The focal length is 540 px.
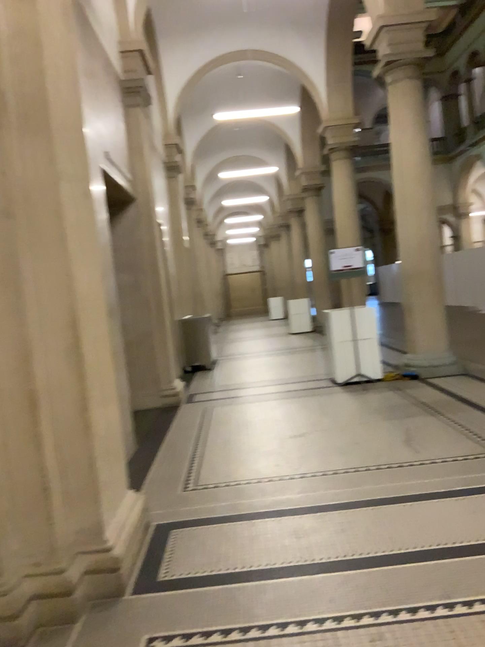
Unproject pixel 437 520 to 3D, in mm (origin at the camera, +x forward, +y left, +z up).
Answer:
(3008, -1075, -1105)

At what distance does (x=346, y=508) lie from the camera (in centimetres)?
331

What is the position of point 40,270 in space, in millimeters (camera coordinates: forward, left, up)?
(2602, 975, 246)

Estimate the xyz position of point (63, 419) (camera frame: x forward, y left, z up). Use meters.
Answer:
(2.64, 0.88, -0.48)

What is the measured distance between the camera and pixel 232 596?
2486mm

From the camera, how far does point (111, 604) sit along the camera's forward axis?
2.56 meters

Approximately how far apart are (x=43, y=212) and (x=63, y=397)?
904 mm

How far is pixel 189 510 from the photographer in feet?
11.5

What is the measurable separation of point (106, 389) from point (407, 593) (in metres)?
1.82

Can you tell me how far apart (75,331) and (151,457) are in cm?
239

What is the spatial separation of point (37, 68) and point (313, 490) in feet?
9.75

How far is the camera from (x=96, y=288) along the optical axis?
2965mm

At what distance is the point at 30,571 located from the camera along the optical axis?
2436 millimetres

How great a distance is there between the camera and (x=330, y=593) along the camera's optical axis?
7.97 ft

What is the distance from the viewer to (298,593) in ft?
8.05

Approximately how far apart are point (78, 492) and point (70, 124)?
6.31 ft

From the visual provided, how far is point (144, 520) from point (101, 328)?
51.3 inches

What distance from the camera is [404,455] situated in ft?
13.6
